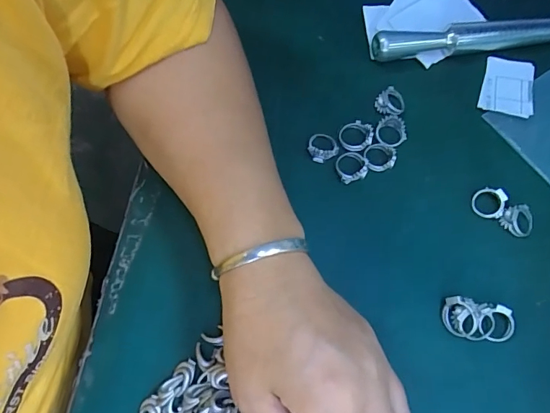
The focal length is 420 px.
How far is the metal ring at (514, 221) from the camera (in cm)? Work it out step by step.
Endpoints: (498, 220), (533, 220)
Physical span ≈ 2.3 cm
Span in pixels = 533 - 498 = 35 px
Distance = focal length × physical span / span in pixels = 420 × 2.3 / 35 = 27.6 cm
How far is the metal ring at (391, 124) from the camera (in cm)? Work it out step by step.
Endpoints: (391, 115), (391, 146)
Physical span ≈ 2.3 cm
Span in pixels = 146 - 115 = 31 px
Distance = focal length × physical span / span in pixels = 420 × 2.3 / 31 = 31.2 cm
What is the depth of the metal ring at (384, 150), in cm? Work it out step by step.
Endpoints: (363, 156), (396, 156)
Physical span ≈ 2.4 cm
Span in pixels = 396 - 363 = 33 px
Distance = focal length × physical span / span in pixels = 420 × 2.4 / 33 = 30.5 cm
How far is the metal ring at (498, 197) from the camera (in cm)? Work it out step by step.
Endpoints: (470, 200), (507, 200)
Physical span ≈ 2.5 cm
Span in pixels = 507 - 470 = 37 px
Distance = focal length × physical span / span in pixels = 420 × 2.5 / 37 = 28.4 cm
